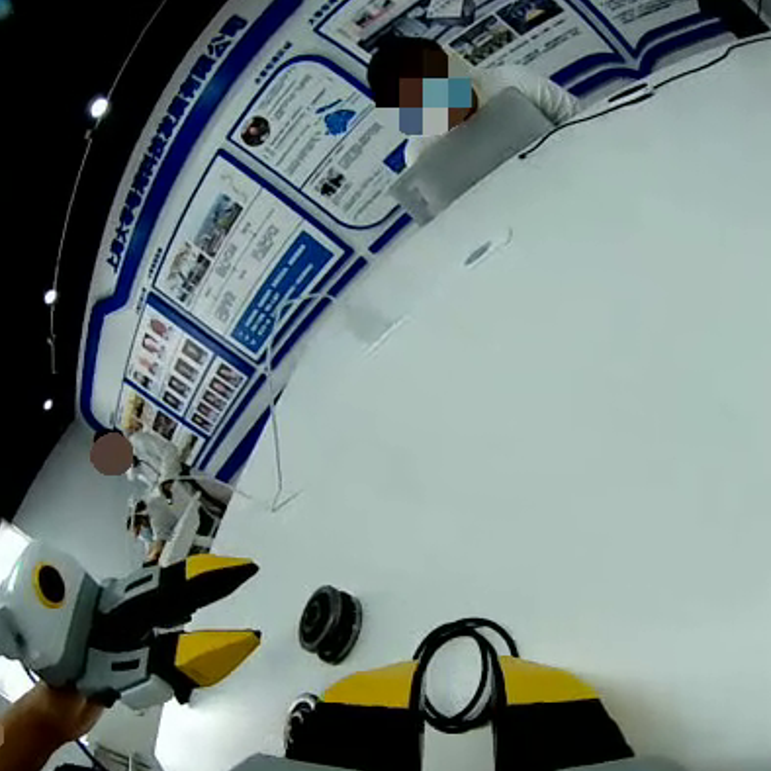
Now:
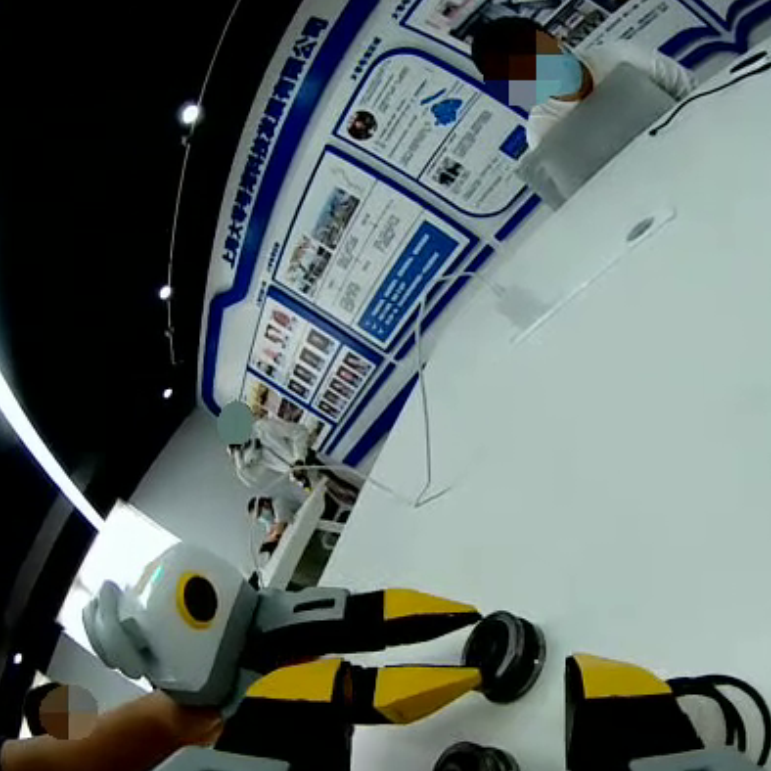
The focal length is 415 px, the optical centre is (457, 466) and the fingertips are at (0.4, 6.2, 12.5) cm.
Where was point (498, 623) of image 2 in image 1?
[322, 595]
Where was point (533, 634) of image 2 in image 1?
[350, 604]
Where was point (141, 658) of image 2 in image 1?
[16, 643]
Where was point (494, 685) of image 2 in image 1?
[317, 649]
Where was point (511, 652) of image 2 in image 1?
[331, 619]
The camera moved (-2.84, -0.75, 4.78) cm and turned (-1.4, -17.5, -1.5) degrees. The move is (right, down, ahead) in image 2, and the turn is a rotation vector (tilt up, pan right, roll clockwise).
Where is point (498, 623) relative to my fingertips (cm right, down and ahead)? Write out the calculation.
Same point in image 1: (322, 595)
Lens distortion: too large to triangulate
Depth by eye ≈ 18.6 cm
Right of the camera ≈ 1.9 cm
Down from the camera ≈ 7.4 cm
From the fingertips = (right, down, depth) - fingertips = (1.9, 7.4, 18.6) - (0.4, 6.2, 12.5) = (1.5, 1.2, 6.1) cm
Is that point where the fingertips would close? no
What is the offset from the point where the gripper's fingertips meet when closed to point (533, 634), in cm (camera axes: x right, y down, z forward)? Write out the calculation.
Same point in image 1: (350, 604)
Lens distortion: too large to triangulate
Depth by eye ≈ 17.6 cm
Right of the camera ≈ 3.4 cm
Down from the camera ≈ 7.7 cm
From the fingertips = (right, down, depth) - fingertips = (3.4, 7.7, 17.6) - (0.4, 6.2, 12.5) = (3.0, 1.5, 5.1) cm
Is that point where the fingertips would close? no
